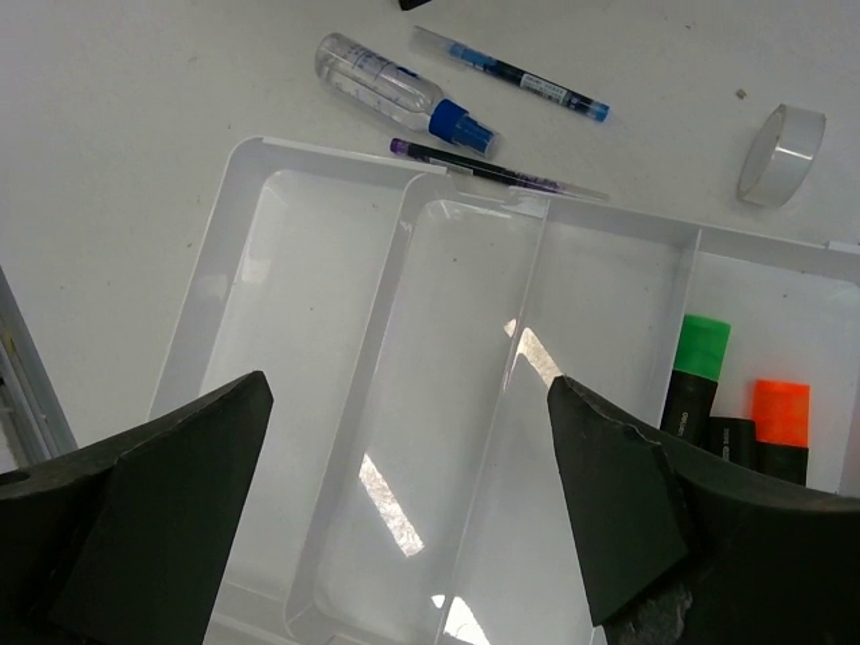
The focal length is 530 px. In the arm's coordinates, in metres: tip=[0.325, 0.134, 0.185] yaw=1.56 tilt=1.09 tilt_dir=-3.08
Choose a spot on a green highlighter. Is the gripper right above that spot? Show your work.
Green highlighter: pixel (698, 378)
Spot straight below the gripper: (459, 414)
Error right in the picture: about 0.128 m
Error up in the picture: about 0.017 m
Picture right, in the arm's axes = (cos(yaw), sin(yaw)) = (cos(1.56), sin(1.56)) = (0.011, 1.000)
Picture up, in the arm's axes = (-sin(yaw), cos(yaw)) = (-1.000, 0.011)
Move = error right * picture right + error up * picture up = 0.128 * (0.011, 1.000) + 0.017 * (-1.000, 0.011) = (-0.016, 0.128) m
Target = tip + move = (0.325, 0.134) + (-0.016, 0.128) = (0.309, 0.262) m
Distance to move = sqrt((-0.016)^2 + 0.128^2) = 0.129 m
Lined up (within 0.02 m)? 0.129 >= 0.02, so no
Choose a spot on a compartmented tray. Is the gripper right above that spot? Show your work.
Compartmented tray: pixel (203, 324)
Spot straight below the gripper: (459, 414)
Error right in the picture: about -0.162 m
Error up in the picture: about 0.056 m
Picture right, in the arm's axes = (cos(yaw), sin(yaw)) = (cos(1.56), sin(1.56)) = (0.011, 1.000)
Picture up, in the arm's axes = (-sin(yaw), cos(yaw)) = (-1.000, 0.011)
Move = error right * picture right + error up * picture up = -0.162 * (0.011, 1.000) + 0.056 * (-1.000, 0.011) = (-0.058, -0.161) m
Target = tip + move = (0.325, 0.134) + (-0.058, -0.161) = (0.267, -0.027) m
Distance to move = sqrt((-0.058)^2 + (-0.161)^2) = 0.171 m
Lined up (within 0.02 m)? 0.171 >= 0.02, so no
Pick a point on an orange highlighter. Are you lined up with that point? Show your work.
Orange highlighter: pixel (778, 423)
Spot straight below the gripper: (459, 414)
Error right in the picture: about 0.165 m
Error up in the picture: about -0.006 m
Picture right, in the arm's axes = (cos(yaw), sin(yaw)) = (cos(1.56), sin(1.56)) = (0.011, 1.000)
Picture up, in the arm's axes = (-sin(yaw), cos(yaw)) = (-1.000, 0.011)
Move = error right * picture right + error up * picture up = 0.165 * (0.011, 1.000) + (-0.006) * (-1.000, 0.011) = (0.008, 0.165) m
Target = tip + move = (0.325, 0.134) + (0.008, 0.165) = (0.333, 0.299) m
Distance to move = sqrt(0.008^2 + 0.165^2) = 0.165 m
Lined up (within 0.02 m)? 0.165 >= 0.02, so no
